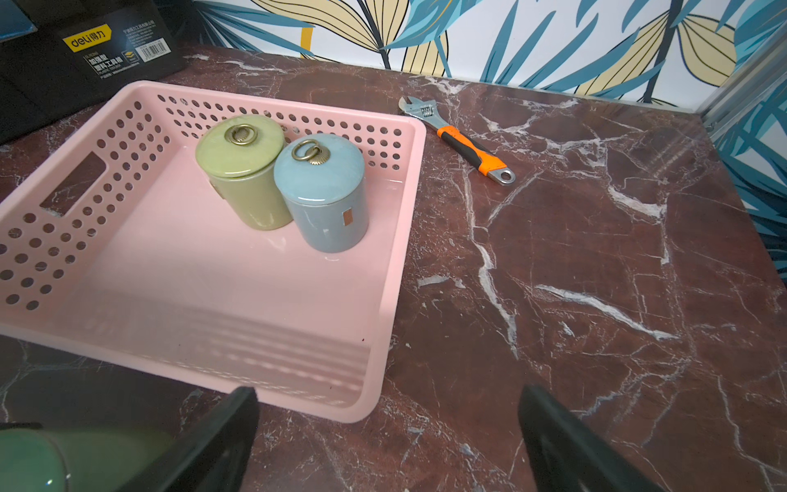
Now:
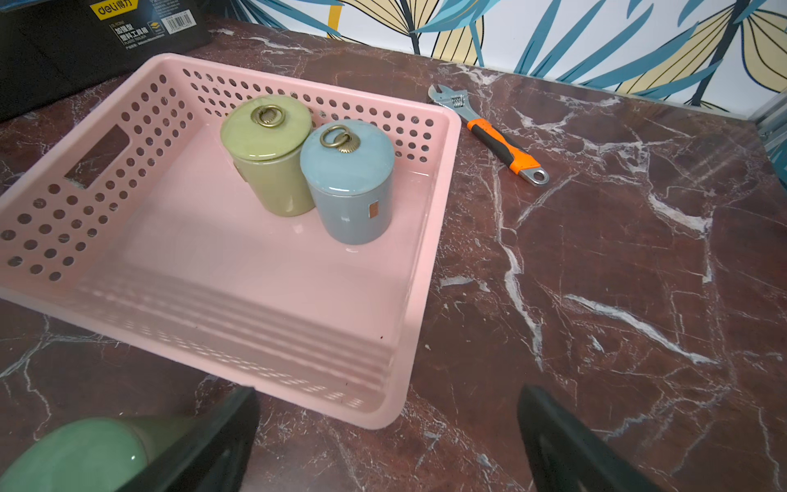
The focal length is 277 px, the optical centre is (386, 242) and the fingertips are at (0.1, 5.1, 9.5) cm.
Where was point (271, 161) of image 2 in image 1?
[246, 177]
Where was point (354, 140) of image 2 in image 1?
[324, 153]
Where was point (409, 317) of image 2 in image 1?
[382, 314]
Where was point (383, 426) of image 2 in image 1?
[360, 419]
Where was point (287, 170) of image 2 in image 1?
[263, 185]
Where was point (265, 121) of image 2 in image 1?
[238, 139]
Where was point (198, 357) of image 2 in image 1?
[183, 370]
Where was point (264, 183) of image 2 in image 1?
[241, 199]
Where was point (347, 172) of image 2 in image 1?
[319, 183]
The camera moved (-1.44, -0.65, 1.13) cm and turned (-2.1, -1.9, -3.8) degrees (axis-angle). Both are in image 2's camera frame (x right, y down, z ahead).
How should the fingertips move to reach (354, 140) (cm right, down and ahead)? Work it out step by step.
Same point in image 1: (324, 153)
Lens distortion: small
Without the rotation = (324, 153) rotated by (2.1, 1.9, 3.8) degrees = (339, 139)
Disparity in x = 339 - 354 = -15 px
Pixels from centre = 339 - 386 = -47 px
Depth = (focal length * move right - pixels from centre * move ahead) / disparity = (277 * (-1.44) - (-47) * 1.13) / (-15) = (-398.88 - (-53.11)) / (-15) = -345.77 / (-15) = 23.1 cm
Right of the camera ≈ -2.7 cm
Down from the camera ≈ -7.9 cm
From the fingertips = (right, down, depth) - fingertips = (-2.7, -7.9, 23.1) - (0.1, 5.1, 9.5) = (-2.8, -13.0, 13.6) cm
Would the fingertips close on that exact spot? no
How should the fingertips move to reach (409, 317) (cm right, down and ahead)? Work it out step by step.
Same point in image 1: (382, 314)
Lens distortion: small
Without the rotation = (382, 314) rotated by (2.1, 1.9, 3.8) degrees = (387, 303)
Disparity in x = 387 - 409 = -22 px
Pixels from centre = 387 - 386 = 1 px
Depth = (focal length * move right - pixels from centre * move ahead) / disparity = (277 * (-1.44) - 1 * 1.13) / (-22) = (-398.88 - 1.13) / (-22) = -400.01 / (-22) = 18.2 cm
Right of the camera ≈ 1.5 cm
Down from the camera ≈ 4.6 cm
From the fingertips = (right, down, depth) - fingertips = (1.5, 4.6, 18.2) - (0.1, 5.1, 9.5) = (1.4, -0.5, 8.7) cm
Would the fingertips close on that exact spot? no
